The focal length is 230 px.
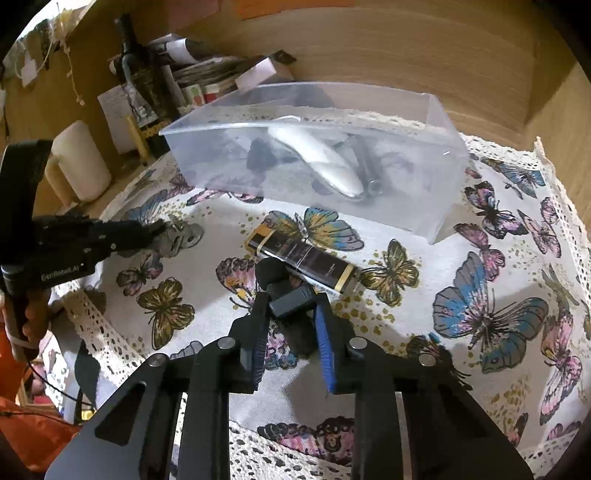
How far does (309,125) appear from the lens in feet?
0.414

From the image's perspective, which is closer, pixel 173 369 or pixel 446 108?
pixel 173 369

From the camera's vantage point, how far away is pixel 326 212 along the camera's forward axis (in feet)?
0.582

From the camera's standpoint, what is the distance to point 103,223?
0.161 metres

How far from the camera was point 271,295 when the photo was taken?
4.61 inches

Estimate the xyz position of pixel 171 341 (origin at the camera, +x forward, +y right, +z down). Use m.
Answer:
(0.126, -0.077, 0.063)

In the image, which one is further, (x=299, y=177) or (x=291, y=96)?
(x=291, y=96)

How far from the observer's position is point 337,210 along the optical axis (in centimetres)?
17.5

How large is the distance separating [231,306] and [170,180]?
0.205 metres

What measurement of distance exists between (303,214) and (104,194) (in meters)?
0.389

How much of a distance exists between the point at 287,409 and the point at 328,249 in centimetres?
10.6

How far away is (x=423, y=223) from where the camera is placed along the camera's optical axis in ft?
0.472

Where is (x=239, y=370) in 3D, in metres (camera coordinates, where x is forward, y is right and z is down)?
(0.064, -0.016, 0.041)

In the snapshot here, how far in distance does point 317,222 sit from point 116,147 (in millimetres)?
474

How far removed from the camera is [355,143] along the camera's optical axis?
0.123 meters

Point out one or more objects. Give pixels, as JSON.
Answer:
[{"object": "clear plastic box", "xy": [436, 207]}, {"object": "cream candle", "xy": [83, 163]}]

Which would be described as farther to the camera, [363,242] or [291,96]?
[291,96]

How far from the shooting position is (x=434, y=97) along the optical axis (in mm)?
169
